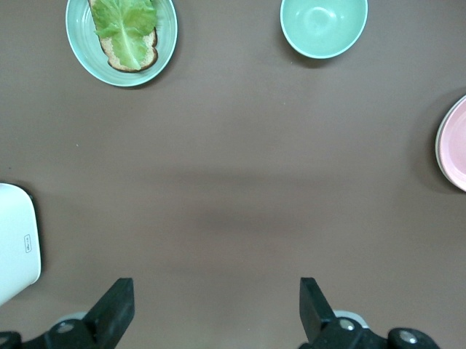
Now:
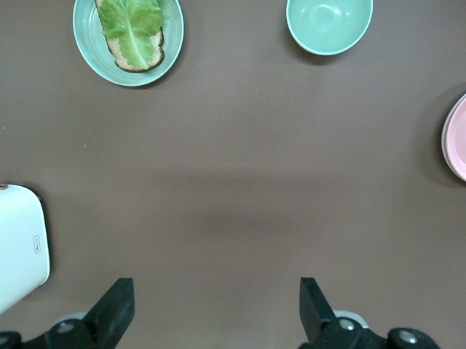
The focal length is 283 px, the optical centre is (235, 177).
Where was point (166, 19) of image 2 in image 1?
[160, 19]
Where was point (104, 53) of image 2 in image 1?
[97, 52]
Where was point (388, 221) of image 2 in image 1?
[381, 226]
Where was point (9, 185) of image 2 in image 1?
[0, 184]
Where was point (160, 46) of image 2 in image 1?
[154, 46]
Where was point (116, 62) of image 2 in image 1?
[109, 61]
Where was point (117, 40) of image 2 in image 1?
[110, 39]
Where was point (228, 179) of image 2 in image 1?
[221, 181]
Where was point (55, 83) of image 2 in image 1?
[48, 82]
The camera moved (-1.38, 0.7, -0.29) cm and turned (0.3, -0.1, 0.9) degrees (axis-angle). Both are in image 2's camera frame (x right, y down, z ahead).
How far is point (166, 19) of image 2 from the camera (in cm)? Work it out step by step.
Same point in image 1: (160, 19)
Lens distortion: small
Corrected for the turn = (160, 19) rotated by (-0.3, 0.1, -0.9) degrees = (158, 22)
Shift in x = 158 − 166 = -8 px, too small to triangulate
Depth by eye ≈ 50.2 cm
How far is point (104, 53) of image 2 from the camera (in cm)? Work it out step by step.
Same point in image 1: (97, 52)
Lens distortion: small
Corrected for the turn = (97, 52) rotated by (-0.3, 0.1, -0.9) degrees = (96, 56)
Shift in x = 96 − 104 = -8 px, too small to triangulate
Depth by eye ≈ 51.5 cm
